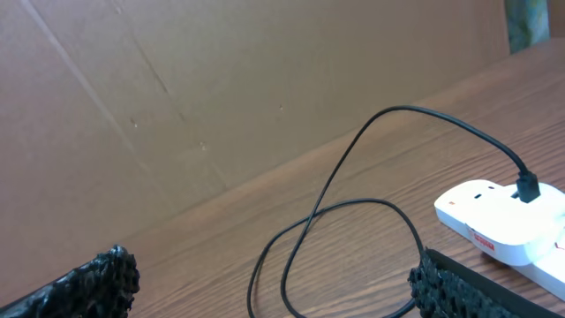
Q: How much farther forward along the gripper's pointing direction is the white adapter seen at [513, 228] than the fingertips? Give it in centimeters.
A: 10.4
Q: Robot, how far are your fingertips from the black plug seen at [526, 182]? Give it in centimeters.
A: 23.1
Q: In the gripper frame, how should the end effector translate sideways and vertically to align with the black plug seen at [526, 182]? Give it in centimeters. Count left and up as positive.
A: [-19.2, -3.8]
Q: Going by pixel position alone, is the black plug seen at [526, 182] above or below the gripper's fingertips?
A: above
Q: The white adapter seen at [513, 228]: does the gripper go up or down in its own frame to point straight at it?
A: down
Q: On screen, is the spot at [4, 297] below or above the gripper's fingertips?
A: below
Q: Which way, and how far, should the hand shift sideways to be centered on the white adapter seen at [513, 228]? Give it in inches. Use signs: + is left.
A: -7.0
